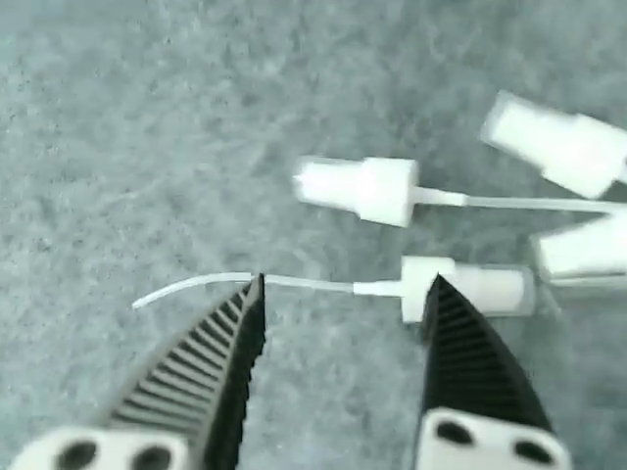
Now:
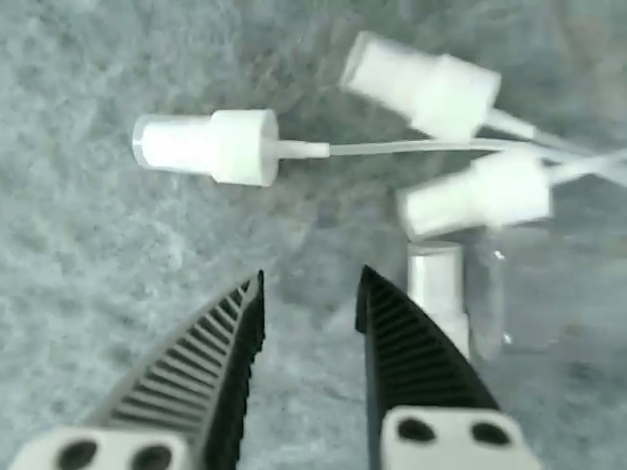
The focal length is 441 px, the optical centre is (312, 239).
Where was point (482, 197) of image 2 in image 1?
[616, 243]
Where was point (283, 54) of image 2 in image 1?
[425, 113]
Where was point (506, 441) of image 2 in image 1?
on the gripper
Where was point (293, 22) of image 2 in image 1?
[438, 88]
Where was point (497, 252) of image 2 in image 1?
out of view
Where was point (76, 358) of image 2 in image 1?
hidden
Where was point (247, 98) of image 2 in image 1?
[391, 148]
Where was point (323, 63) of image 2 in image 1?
[462, 121]
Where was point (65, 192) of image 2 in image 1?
[223, 220]
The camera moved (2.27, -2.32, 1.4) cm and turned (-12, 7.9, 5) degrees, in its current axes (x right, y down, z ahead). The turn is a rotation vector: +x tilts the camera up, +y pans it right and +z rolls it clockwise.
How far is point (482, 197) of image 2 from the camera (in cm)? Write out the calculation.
Match in image 1: (616, 243)
Lens distortion: small
Without the rotation = (616, 243) rotated by (12, -7.9, -5) degrees = (535, 130)
Disparity in y = 130 - 197 = -67 px
Pixels from centre = 130 - 239 = -109 px
Depth = (focal length * move down - pixels from centre * move ahead) / disparity = (441 * (-2.32) - (-109) * 1.4) / (-67) = (-1023.12 - (-152.6)) / (-67) = -870.52 / (-67) = 13.0 cm
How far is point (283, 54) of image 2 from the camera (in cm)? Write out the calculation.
Match in image 1: (425, 113)
Lens distortion: small
Without the rotation = (425, 113) rotated by (12, -7.9, -5) degrees = (353, 2)
Disparity in x = 353 - 283 = 70 px
Pixels from centre = 353 - 312 = 41 px
Depth = (focal length * move right - pixels from centre * move ahead) / disparity = (441 * 2.27 - 41 * 1.4) / 70 = (1001.07 - 57.4) / 70 = 943.67 / 70 = 13.5 cm
